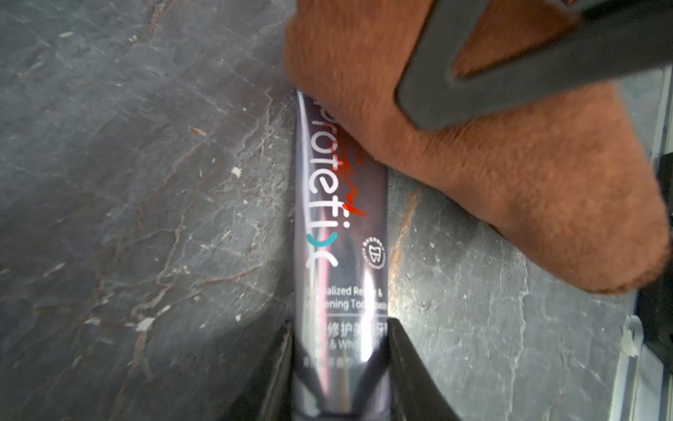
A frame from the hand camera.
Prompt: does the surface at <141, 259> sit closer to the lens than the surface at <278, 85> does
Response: Yes

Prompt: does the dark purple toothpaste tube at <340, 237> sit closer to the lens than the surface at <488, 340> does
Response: Yes

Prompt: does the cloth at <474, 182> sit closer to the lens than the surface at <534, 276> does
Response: Yes

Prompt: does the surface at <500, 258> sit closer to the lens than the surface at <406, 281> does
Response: No

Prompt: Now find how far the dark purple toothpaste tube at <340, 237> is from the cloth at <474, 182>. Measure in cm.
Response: Roughly 5 centimetres in a straight line.

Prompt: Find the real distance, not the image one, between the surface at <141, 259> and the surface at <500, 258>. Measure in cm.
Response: About 18 centimetres, straight-line.

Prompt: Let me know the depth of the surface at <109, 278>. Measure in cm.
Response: Roughly 9 centimetres.

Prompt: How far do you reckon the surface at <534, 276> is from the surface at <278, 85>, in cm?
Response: Approximately 18 centimetres.

